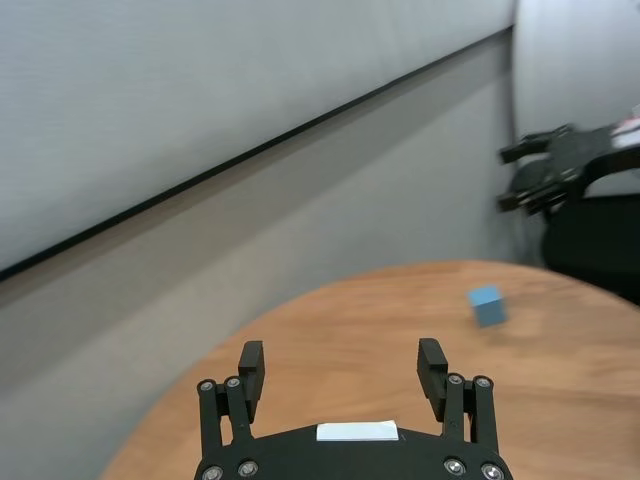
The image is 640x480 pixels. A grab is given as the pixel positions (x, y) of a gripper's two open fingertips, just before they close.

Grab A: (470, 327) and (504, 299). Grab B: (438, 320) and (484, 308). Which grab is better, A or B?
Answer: A

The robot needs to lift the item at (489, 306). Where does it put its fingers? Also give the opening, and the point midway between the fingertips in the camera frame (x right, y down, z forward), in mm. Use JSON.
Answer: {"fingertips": [[464, 318], [512, 305]], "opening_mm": 52, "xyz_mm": [191, 76, 432]}

